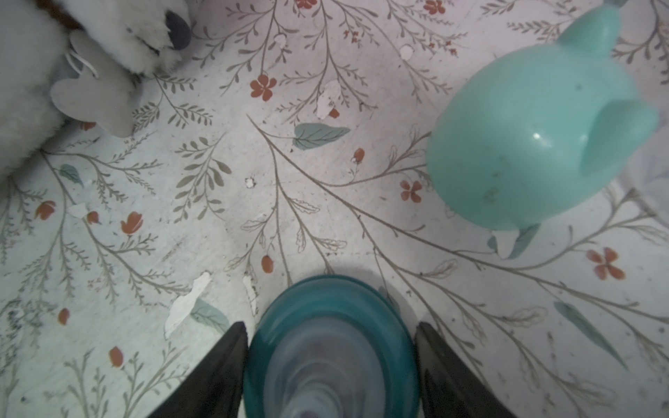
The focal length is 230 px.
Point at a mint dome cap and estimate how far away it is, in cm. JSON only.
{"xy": [524, 145], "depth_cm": 7.9}
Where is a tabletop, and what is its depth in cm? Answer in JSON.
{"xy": [253, 188], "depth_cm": 12.8}
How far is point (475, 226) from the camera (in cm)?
11.2
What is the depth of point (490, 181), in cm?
8.9
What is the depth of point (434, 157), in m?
0.112
